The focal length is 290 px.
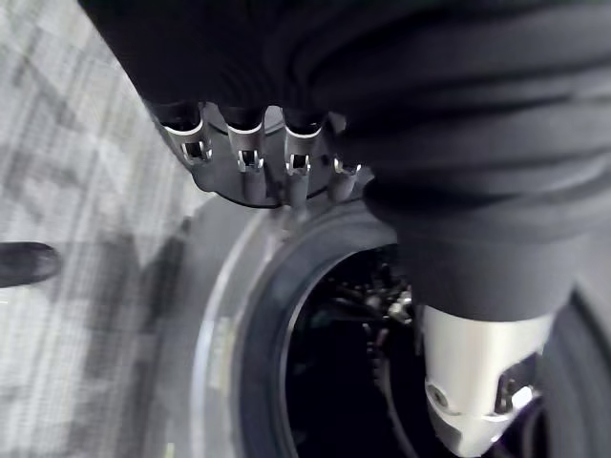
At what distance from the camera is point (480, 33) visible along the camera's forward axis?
0.043 m

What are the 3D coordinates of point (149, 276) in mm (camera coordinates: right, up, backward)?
(-331, -78, -585)

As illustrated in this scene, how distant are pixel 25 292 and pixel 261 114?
0.568m

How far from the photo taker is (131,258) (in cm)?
57.2

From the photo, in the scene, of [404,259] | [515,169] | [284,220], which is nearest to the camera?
[515,169]

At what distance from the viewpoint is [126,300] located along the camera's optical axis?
55.3 centimetres

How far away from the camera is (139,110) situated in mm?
628

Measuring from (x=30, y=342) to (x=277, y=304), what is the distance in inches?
16.21

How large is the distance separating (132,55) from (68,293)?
1.907 ft

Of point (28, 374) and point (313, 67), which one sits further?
point (28, 374)

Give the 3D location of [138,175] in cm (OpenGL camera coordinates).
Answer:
(-36.5, 13.1, -60.7)

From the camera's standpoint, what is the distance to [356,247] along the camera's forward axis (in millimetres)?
351

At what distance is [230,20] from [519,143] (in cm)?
6.4

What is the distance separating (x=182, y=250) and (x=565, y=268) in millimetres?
669

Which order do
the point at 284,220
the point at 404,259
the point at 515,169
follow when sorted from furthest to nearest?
the point at 284,220 > the point at 404,259 > the point at 515,169

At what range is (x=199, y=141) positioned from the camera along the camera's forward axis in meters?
0.139

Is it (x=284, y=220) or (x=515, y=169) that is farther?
(x=284, y=220)

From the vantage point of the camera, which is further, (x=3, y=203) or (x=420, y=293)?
(x=3, y=203)

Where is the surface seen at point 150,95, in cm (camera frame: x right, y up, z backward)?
(-5.4, 4.7, -9.7)

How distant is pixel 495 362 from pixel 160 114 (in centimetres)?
14.2

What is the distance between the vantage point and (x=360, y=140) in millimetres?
66

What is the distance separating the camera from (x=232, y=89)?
0.275ft

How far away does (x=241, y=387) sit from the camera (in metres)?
0.392
